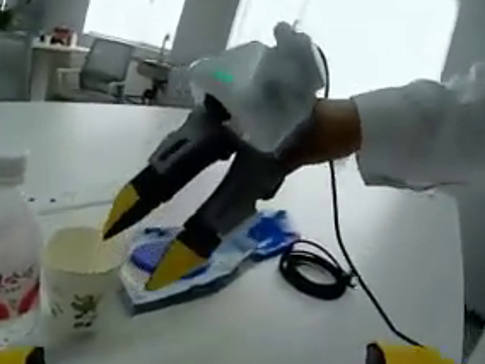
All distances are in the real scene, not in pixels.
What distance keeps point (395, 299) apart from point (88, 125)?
80.0 cm

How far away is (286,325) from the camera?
0.394 metres

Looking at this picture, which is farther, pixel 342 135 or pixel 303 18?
pixel 303 18

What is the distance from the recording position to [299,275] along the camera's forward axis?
483mm

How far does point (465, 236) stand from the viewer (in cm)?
213.0

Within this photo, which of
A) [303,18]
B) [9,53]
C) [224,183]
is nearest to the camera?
[224,183]

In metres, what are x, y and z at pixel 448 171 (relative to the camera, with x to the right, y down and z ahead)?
(0.181, -0.010, 0.278)

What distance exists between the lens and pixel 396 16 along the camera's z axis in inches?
88.12

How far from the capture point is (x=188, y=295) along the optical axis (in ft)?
1.283

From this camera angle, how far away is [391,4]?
2239 mm

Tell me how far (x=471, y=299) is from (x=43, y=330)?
270.1 cm

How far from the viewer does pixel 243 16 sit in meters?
2.886

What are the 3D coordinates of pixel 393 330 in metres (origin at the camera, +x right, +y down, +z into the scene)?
(0.215, 0.203, 0.440)

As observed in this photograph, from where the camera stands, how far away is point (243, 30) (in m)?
2.911

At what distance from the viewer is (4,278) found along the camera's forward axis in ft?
0.599

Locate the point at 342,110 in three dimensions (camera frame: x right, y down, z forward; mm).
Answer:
(82, -58, 282)

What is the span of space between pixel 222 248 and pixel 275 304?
0.110 metres

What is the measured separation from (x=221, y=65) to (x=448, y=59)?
245.7cm

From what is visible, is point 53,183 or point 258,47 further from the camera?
point 53,183

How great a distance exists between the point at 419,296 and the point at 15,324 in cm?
60.0

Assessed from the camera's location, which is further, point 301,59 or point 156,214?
point 156,214

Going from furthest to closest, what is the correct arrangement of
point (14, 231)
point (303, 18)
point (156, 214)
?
point (303, 18) > point (156, 214) > point (14, 231)

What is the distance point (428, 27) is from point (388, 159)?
2440mm
